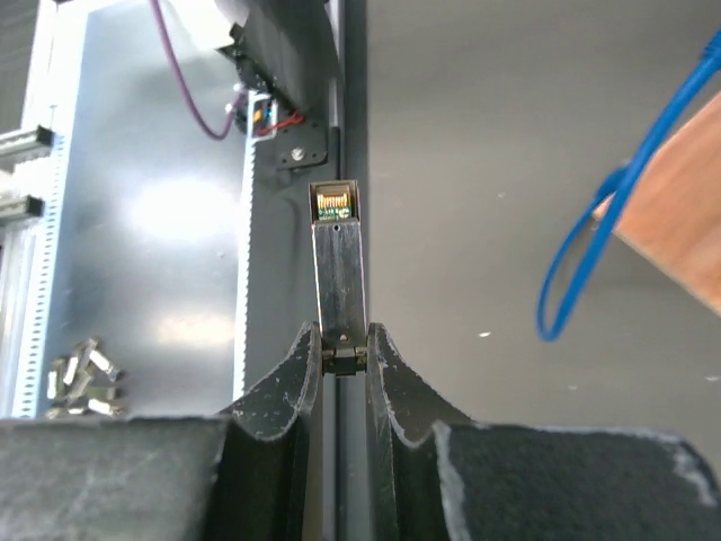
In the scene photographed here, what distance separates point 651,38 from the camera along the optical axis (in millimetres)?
421

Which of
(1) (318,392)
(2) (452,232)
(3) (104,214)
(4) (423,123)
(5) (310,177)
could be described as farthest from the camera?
(3) (104,214)

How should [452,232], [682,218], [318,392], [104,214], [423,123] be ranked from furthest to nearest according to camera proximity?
[104,214] > [423,123] > [452,232] > [682,218] > [318,392]

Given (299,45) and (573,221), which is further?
(299,45)

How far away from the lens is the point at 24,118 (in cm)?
78.3

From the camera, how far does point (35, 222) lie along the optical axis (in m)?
0.718

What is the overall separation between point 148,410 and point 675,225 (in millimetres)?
616

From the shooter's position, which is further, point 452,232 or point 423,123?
point 423,123

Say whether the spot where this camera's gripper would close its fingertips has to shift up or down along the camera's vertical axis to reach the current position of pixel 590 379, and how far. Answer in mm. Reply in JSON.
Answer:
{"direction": "down", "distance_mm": 73}

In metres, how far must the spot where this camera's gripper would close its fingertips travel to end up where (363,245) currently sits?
0.363

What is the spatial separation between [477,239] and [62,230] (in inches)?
25.07

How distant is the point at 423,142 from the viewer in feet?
1.608

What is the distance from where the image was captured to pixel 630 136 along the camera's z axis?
0.412 meters

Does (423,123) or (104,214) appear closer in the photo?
(423,123)

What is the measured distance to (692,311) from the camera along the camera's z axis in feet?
1.216

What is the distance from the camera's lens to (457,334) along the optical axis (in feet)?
1.446

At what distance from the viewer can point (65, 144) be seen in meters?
0.724

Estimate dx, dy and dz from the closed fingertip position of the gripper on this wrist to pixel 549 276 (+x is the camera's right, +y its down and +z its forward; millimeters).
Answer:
(181, -18, 265)

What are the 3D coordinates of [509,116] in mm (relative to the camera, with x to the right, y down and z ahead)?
(156, -165, 458)

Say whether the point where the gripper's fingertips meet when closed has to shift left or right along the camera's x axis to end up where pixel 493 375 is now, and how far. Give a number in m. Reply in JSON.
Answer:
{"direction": "right", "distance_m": 0.132}

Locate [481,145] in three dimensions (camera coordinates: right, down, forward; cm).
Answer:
(12.8, -13.5, 46.4)

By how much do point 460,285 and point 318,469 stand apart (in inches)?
14.73

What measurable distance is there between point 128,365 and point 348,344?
22.18 inches

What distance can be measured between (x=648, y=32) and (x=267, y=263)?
0.463 metres

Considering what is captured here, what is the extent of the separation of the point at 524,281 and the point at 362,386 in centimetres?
19.9

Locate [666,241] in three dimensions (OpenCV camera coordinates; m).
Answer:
(0.266, -0.028, 0.379)

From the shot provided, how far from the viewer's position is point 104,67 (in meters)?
0.725
